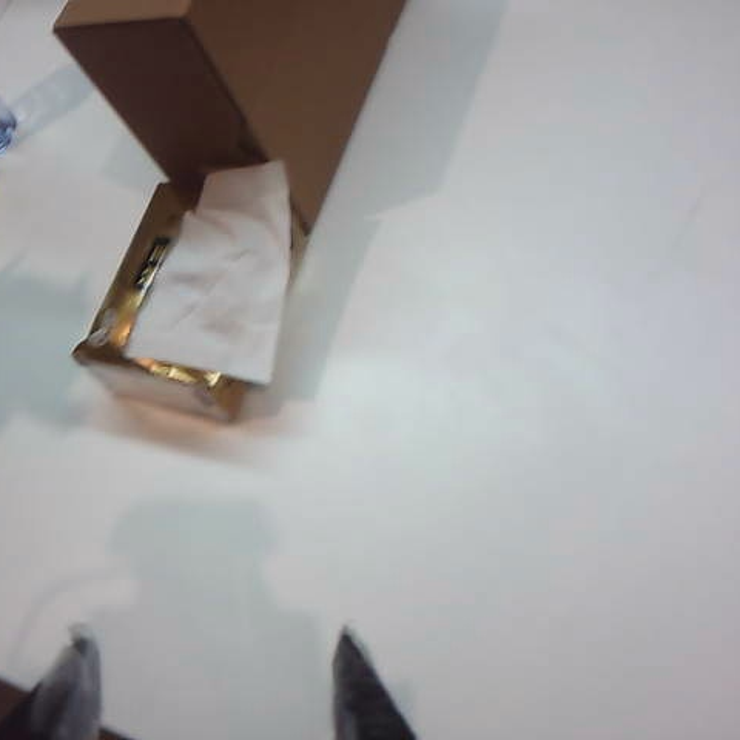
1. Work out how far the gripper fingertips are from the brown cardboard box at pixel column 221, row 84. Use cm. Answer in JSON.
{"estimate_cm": 33.5}
